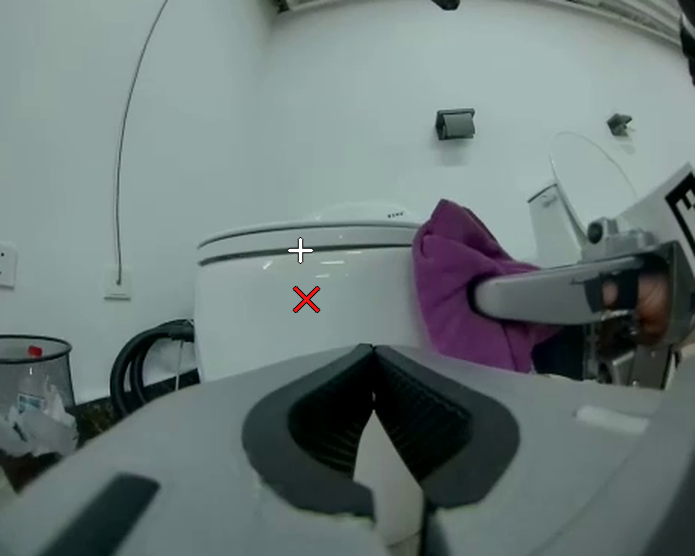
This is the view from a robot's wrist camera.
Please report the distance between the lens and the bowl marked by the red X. 15.8 cm
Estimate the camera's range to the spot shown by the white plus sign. 15.4 cm
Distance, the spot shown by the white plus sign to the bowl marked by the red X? 3.3 cm
